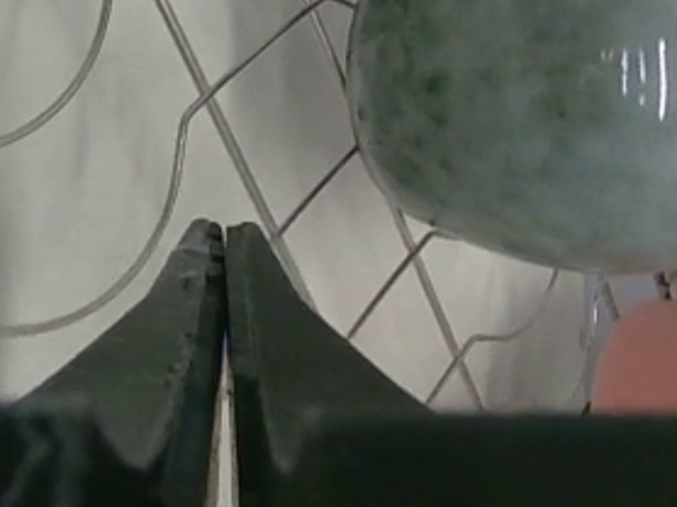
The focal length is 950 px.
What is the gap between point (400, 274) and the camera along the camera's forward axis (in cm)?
33.5

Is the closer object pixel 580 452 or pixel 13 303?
pixel 580 452

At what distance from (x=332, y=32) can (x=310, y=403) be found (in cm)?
23.6

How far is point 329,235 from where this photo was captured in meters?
0.309

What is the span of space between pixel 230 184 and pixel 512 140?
0.099 metres

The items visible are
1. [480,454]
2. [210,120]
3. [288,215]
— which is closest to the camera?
[480,454]

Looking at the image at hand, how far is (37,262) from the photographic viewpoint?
22.8 centimetres

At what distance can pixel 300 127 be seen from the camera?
29.5cm

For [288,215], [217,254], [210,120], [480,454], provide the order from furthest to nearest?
[288,215] → [210,120] → [217,254] → [480,454]

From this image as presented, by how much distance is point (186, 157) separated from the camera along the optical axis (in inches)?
10.26

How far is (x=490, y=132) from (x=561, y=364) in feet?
0.805

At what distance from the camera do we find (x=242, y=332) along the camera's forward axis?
99 millimetres

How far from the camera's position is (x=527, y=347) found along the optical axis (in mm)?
407

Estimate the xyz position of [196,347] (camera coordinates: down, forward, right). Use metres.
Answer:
(0.009, 0.095, -0.014)

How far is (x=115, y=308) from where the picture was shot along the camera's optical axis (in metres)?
0.247

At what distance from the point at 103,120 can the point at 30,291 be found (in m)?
0.047

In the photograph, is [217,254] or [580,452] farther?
[217,254]

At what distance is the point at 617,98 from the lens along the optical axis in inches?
7.49

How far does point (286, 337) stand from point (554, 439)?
64 millimetres

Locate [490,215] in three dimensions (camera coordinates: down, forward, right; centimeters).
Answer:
(-0.9, 21.8, 3.4)

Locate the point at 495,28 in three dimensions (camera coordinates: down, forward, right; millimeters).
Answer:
(-47, 198, 33)

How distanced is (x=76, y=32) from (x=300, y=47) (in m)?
0.083
